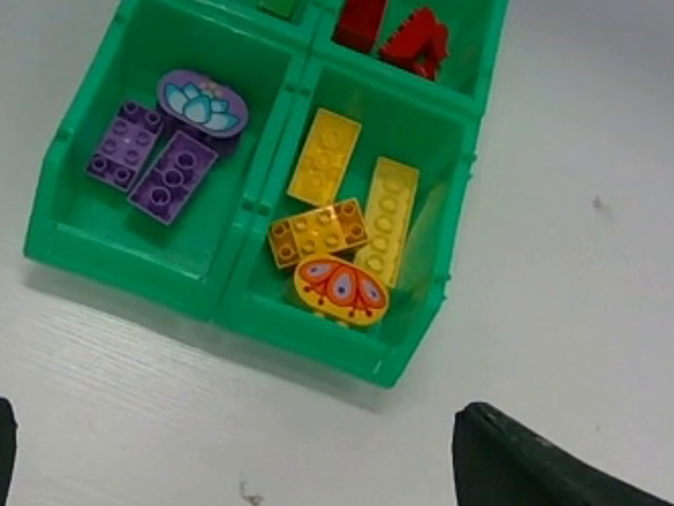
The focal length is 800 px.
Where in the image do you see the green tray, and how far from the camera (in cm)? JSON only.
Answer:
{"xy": [206, 277], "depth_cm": 46.2}

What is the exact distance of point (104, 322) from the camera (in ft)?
1.584

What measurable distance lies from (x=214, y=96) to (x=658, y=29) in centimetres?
42.2

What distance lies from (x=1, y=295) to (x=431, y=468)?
29.2cm

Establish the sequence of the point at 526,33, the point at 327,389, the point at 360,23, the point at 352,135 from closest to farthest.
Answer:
1. the point at 327,389
2. the point at 352,135
3. the point at 360,23
4. the point at 526,33

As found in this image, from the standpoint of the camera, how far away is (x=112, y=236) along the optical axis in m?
0.502

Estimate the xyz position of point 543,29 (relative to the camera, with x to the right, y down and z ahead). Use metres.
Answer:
(0.168, -0.183, 0.692)

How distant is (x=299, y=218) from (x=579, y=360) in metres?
0.225

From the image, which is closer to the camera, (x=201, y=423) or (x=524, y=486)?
(x=524, y=486)

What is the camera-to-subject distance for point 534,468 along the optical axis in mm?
107

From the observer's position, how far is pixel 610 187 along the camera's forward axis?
645 millimetres

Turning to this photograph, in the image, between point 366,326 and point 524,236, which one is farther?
point 524,236

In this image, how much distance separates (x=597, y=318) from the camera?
59.2 centimetres

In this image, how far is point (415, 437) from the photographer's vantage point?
51.3cm

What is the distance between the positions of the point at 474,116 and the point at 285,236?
0.466 ft

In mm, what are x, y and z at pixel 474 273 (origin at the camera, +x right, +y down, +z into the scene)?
(96, 15, 576)

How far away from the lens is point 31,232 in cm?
44.7

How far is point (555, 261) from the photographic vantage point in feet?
1.974
